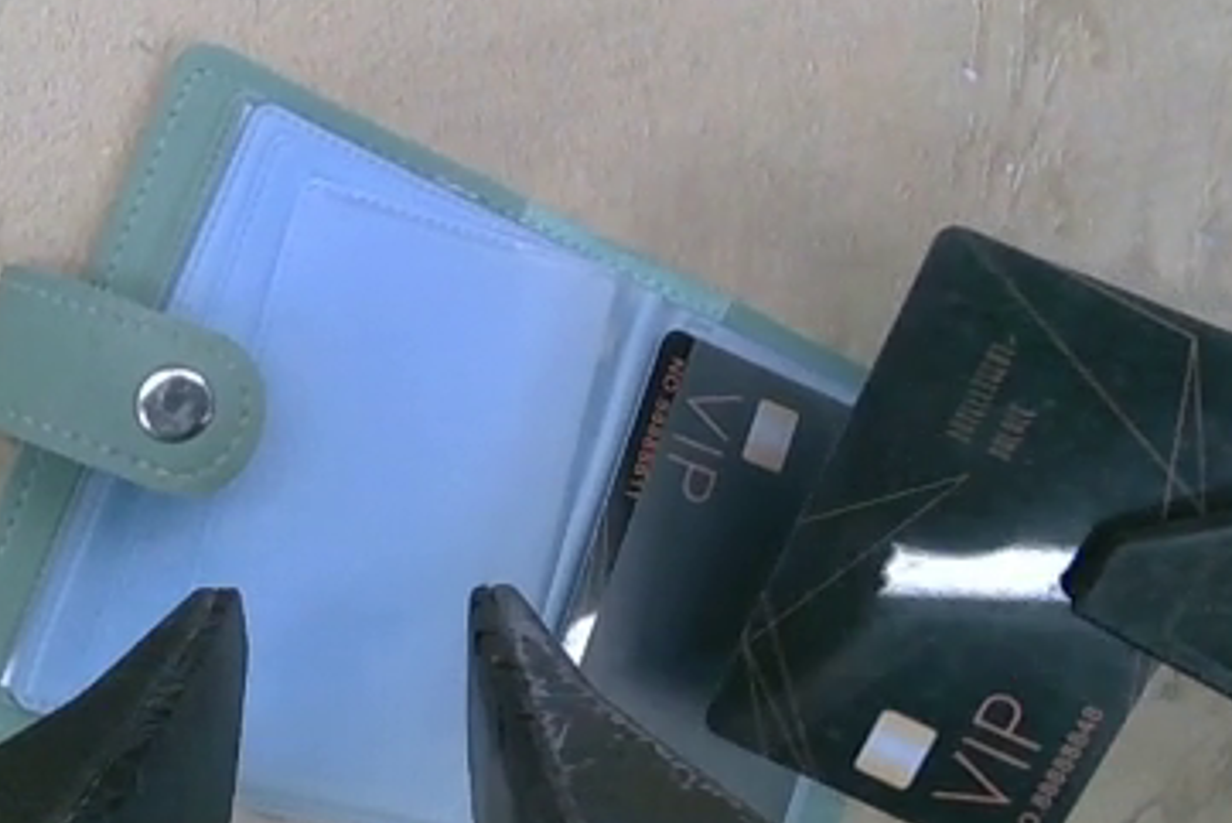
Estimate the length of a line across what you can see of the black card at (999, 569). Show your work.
Real span ≈ 8.2 cm
Edge pixels: (881, 806), (1134, 299)
Apparent span = √((1134 − 881)² + (806 − 299)²) = 567 px
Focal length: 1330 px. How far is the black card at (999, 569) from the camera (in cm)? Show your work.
Depth = focal length × real span / apparent span = 1330 × 8.2 / 567 = 19.2 cm
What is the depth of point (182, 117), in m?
0.190
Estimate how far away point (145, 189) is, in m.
0.190
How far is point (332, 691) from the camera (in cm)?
20.1
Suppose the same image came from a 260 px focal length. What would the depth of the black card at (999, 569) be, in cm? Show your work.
Depth = focal length × real span / apparent span = 260 × 8.2 / 567 = 3.8 cm
